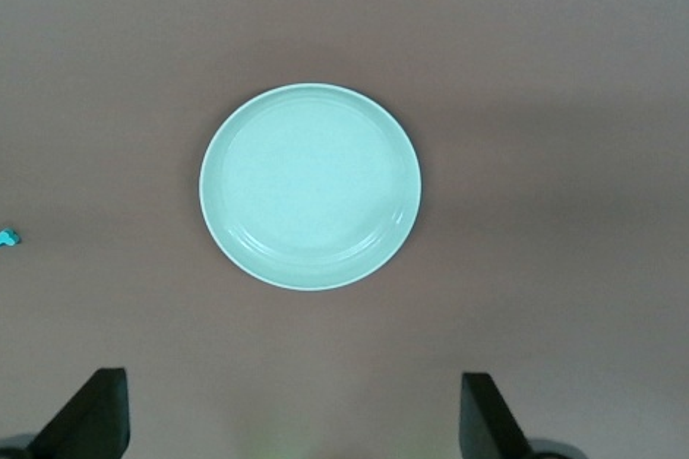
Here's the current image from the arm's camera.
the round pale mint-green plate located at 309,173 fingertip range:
37 cm
